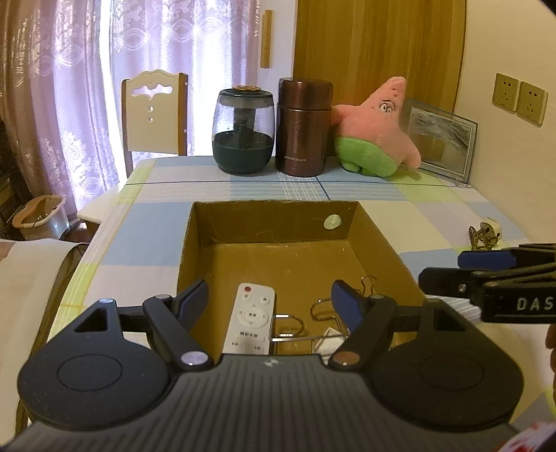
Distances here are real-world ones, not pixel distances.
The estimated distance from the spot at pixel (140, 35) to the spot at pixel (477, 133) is 149.0 cm.
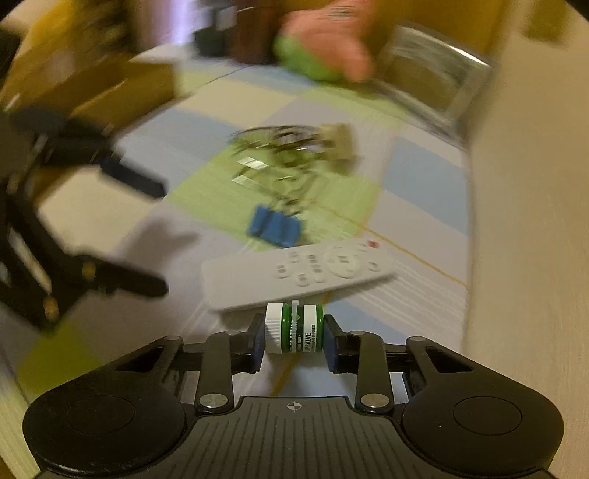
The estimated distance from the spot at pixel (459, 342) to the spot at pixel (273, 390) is 15.1 cm.
